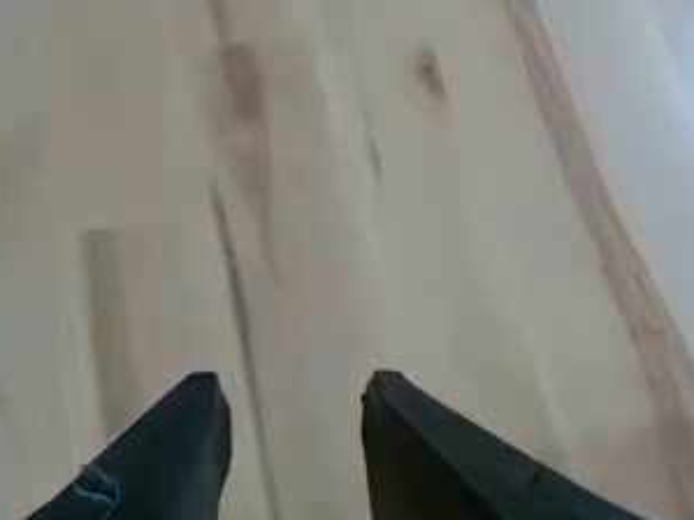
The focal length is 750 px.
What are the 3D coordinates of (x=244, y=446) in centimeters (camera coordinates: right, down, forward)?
(-3.0, 5.4, 21.4)

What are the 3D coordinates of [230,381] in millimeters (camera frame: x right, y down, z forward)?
(-35, 36, 221)

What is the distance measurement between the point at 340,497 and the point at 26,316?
107mm

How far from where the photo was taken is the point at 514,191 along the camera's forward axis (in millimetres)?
264

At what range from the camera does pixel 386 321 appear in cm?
23.7

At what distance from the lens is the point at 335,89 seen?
0.267 meters

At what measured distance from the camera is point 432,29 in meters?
0.285

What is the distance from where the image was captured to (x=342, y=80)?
269mm

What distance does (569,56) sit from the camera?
29.1cm

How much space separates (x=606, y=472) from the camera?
0.232m

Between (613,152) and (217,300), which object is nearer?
(217,300)

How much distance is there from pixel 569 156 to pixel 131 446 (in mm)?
226

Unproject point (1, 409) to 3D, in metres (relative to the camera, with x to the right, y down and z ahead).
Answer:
(-0.099, 0.043, 0.204)

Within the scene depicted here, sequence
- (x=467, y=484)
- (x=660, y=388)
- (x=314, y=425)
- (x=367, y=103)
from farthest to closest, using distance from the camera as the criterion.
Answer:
1. (x=367, y=103)
2. (x=660, y=388)
3. (x=314, y=425)
4. (x=467, y=484)

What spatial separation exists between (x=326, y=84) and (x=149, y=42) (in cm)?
6.4

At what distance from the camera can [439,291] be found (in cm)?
24.5

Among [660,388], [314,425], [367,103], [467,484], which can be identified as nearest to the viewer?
[467,484]

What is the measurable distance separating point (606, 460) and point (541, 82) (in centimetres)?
13.2

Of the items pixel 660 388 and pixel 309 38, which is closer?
pixel 660 388

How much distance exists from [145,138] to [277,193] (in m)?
0.048

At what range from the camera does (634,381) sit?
0.245 meters

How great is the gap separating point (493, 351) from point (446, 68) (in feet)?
0.341

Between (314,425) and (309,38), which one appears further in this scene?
(309,38)
